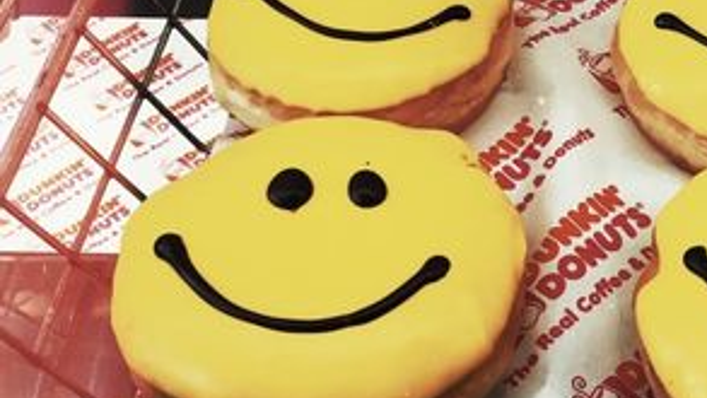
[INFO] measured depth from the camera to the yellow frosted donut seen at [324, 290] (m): 0.483
